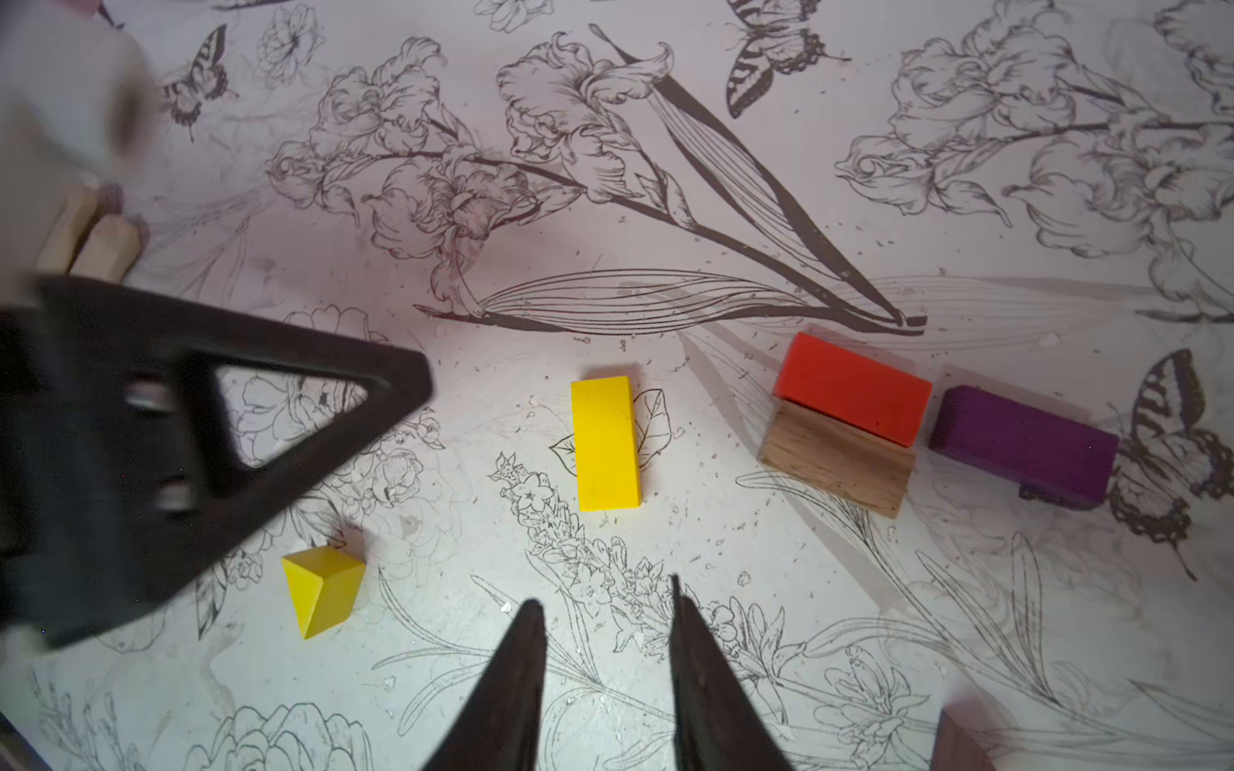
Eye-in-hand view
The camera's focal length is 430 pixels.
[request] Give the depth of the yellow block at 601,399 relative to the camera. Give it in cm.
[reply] 21.9 cm.
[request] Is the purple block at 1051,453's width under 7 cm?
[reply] Yes.
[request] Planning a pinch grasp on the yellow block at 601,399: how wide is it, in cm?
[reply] 3.1 cm.
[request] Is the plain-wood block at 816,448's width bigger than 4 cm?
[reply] No.
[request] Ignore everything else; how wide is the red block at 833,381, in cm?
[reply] 3.0 cm.
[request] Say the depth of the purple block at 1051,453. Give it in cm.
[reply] 18.1 cm.
